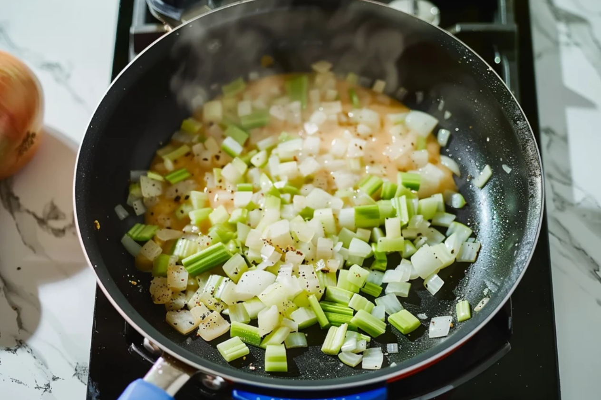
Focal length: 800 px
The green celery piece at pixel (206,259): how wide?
1.2cm
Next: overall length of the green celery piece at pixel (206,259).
2.8cm
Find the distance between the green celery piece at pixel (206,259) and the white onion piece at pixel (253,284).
3.3cm
